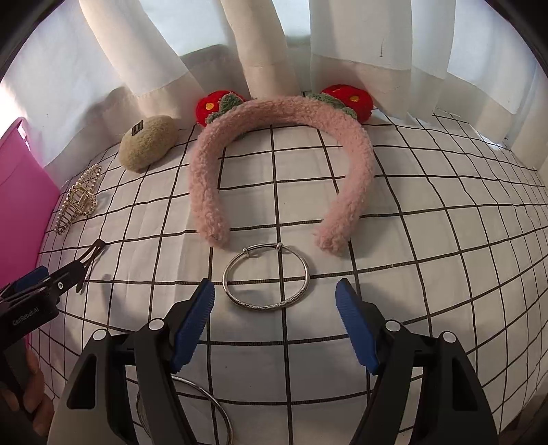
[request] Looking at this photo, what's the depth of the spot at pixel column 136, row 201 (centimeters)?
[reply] It's about 18.0 cm away.
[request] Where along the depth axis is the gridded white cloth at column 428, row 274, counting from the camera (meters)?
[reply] Depth: 0.118 m.
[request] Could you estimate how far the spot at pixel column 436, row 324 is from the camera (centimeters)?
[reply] I'd estimate 10.1 cm.
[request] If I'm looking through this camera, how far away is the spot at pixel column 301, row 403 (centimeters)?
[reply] Around 9.3 cm.
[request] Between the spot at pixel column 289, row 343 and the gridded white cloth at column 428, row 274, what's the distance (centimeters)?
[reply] I'd say 10.6 cm.
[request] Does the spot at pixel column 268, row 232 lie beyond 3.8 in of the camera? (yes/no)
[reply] Yes.
